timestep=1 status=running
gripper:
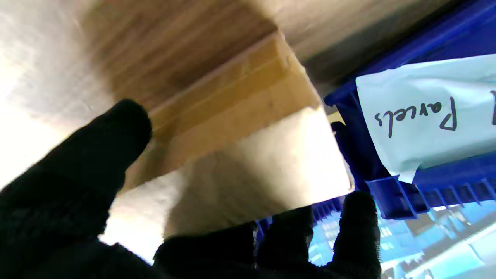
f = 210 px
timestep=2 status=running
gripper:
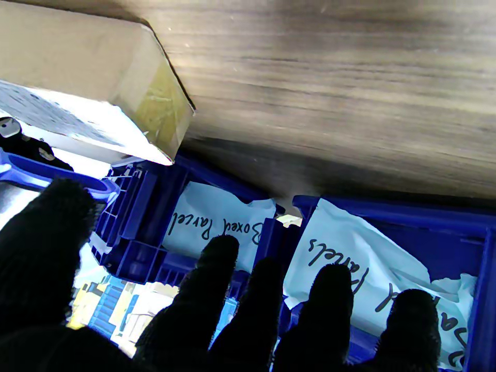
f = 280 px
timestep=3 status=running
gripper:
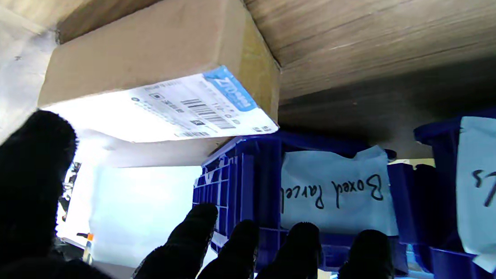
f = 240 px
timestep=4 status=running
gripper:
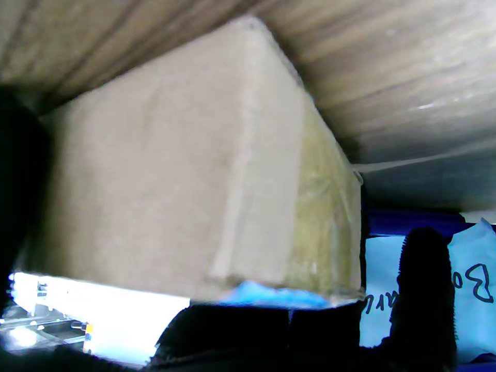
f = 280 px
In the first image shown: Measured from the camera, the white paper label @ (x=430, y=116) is 17 cm away.
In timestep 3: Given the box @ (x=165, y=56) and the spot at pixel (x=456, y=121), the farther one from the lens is the spot at pixel (x=456, y=121).
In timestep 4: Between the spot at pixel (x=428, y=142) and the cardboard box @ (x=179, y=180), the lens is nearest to the cardboard box @ (x=179, y=180).
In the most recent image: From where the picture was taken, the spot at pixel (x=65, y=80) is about 7 cm away.
